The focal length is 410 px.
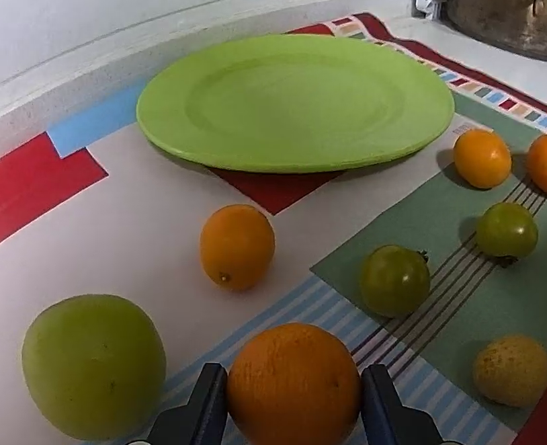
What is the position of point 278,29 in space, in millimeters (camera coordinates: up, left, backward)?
(194, -3, -383)

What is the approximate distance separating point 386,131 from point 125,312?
187mm

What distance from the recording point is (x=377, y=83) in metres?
0.30

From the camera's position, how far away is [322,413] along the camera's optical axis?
0.09 metres

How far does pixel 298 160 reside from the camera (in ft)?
0.69

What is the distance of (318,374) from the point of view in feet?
0.32

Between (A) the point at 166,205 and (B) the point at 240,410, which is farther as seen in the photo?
(A) the point at 166,205

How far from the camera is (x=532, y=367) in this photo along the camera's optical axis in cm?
11.4

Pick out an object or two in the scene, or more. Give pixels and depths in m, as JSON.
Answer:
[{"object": "large orange", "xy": [293, 392], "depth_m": 0.095}, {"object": "striped mat", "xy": [30, 177], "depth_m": 0.248}]

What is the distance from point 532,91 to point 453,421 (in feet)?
1.13

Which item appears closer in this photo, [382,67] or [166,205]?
[166,205]

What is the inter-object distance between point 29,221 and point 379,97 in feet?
0.82

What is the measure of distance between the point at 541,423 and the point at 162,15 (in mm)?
376

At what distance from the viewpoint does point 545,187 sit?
0.20 meters

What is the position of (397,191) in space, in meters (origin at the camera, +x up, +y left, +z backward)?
(0.017, -0.067, -0.216)

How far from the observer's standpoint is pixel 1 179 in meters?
0.24

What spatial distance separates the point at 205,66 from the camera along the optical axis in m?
0.32

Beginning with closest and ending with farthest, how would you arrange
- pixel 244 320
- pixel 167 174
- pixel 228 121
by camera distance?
pixel 244 320 < pixel 167 174 < pixel 228 121
